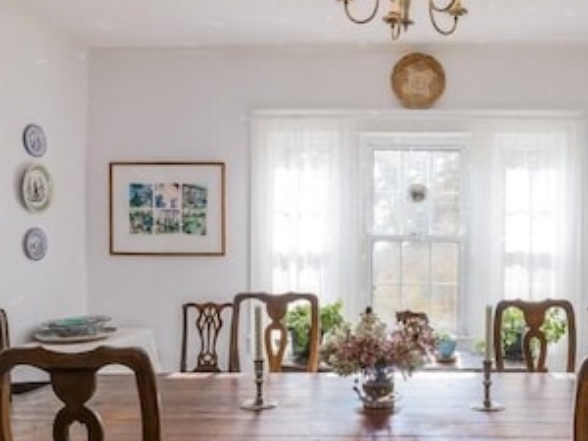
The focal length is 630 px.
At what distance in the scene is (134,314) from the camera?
4590 millimetres

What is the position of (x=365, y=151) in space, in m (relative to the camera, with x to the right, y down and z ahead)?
(0.50, -0.46, 4.35)

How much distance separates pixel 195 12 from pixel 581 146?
2.53 meters

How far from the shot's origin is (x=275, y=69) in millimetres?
4474

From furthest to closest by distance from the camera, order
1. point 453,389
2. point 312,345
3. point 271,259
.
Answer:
point 271,259 → point 312,345 → point 453,389

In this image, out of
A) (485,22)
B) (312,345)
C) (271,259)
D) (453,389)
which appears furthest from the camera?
(271,259)

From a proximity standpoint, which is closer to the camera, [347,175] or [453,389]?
[453,389]

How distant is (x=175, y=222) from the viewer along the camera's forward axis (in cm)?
457

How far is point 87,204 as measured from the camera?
468cm

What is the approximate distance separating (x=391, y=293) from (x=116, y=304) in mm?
1886

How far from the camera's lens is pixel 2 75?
3900 millimetres

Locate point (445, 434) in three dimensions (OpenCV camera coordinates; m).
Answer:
(0.43, 0.60, 1.70)

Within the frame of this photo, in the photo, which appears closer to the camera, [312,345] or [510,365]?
[312,345]

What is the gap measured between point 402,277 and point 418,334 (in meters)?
2.33

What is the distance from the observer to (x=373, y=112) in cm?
427

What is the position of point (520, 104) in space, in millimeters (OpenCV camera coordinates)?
(1514, -775, 4106)

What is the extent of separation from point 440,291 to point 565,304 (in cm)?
167

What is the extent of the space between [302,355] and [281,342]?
40.8 inches

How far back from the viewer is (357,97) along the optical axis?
4.33 metres

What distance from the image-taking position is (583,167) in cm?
399

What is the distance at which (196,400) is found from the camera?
2.25 metres

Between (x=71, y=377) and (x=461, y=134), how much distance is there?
332 centimetres

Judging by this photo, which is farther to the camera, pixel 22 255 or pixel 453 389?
pixel 22 255
